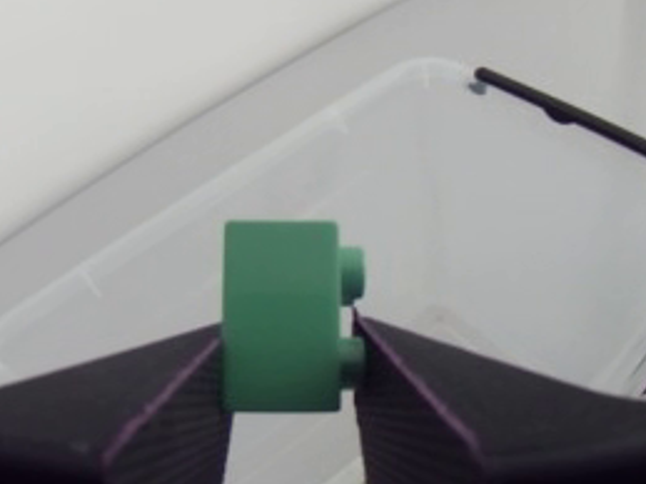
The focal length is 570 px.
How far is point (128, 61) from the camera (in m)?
0.567
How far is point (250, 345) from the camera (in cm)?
9.6
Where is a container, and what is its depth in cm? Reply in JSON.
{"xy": [567, 213], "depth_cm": 25.9}
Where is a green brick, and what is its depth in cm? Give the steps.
Location: (278, 305)
Opposite edges: (291, 220), (291, 412)
Size in pixels = 412 − 220 = 192 px
Real size ≈ 3.4 cm
Depth = focal length × real size / size in pixels = 570 × 3.4 / 192 = 10.1 cm
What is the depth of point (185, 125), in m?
0.629
